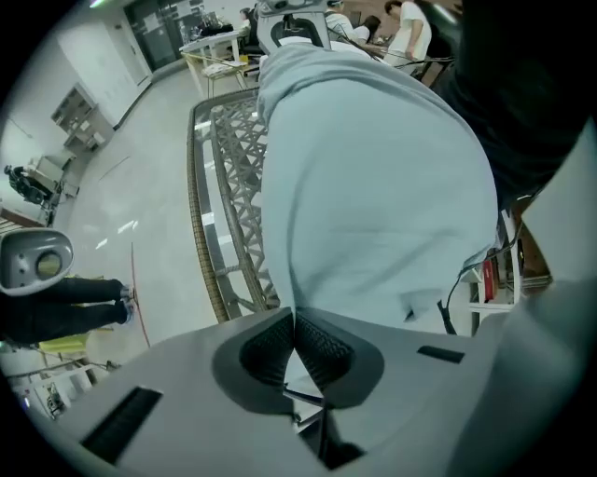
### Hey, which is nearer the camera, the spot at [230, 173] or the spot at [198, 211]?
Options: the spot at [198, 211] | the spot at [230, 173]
the spot at [198, 211]

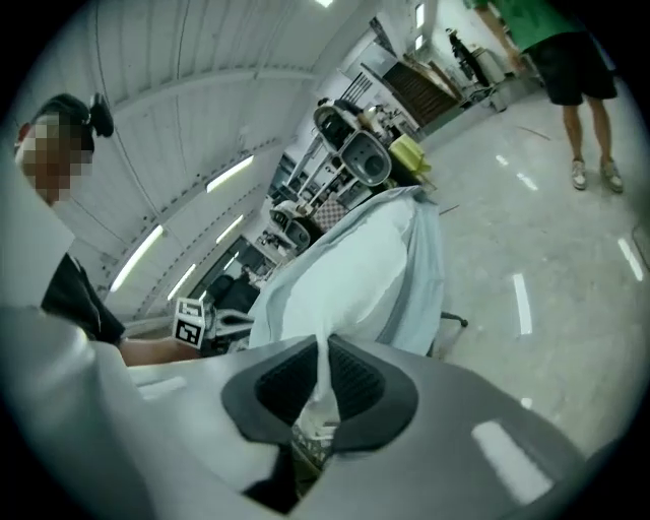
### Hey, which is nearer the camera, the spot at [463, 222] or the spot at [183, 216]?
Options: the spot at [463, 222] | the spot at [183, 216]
the spot at [463, 222]

